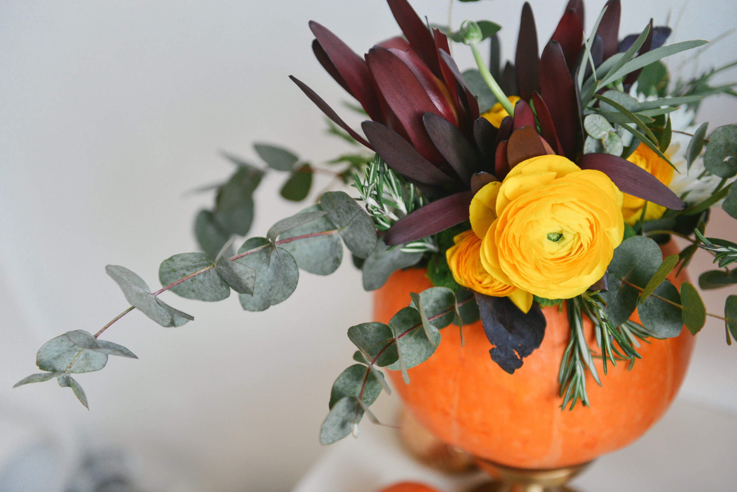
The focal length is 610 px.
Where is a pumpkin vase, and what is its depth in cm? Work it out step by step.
Position in the image: (533, 389)
Edges: (390, 376), (668, 405)
Apparent size = sqrt((668 - 390)^2 + (405 - 376)^2) = 280 px
Actual size ≈ 16.5 cm
Depth = focal length * actual size / apparent size = 610 * 16.5 / 280 = 35.9 cm
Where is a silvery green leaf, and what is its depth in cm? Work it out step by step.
Position in the image: (145, 297)
Edges: (105, 266), (180, 326)
Apparent size = sqrt((180 - 105)^2 + (326 - 266)^2) = 96 px
Actual size ≈ 4.3 cm
Depth = focal length * actual size / apparent size = 610 * 4.3 / 96 = 27.3 cm
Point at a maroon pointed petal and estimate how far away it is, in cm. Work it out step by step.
Position in the image: (559, 96)
Edges: (549, 43), (573, 157)
Apparent size = sqrt((573 - 549)^2 + (157 - 43)^2) = 116 px
Actual size ≈ 5.7 cm
Depth = focal length * actual size / apparent size = 610 * 5.7 / 116 = 30.0 cm
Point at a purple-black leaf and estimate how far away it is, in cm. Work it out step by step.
Position in the image: (510, 330)
Edges: (478, 292), (525, 356)
Apparent size = sqrt((525 - 478)^2 + (356 - 292)^2) = 79 px
Actual size ≈ 4.2 cm
Depth = focal length * actual size / apparent size = 610 * 4.2 / 79 = 32.4 cm
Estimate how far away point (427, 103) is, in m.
0.306
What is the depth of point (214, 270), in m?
0.292
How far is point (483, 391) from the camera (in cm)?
35.2
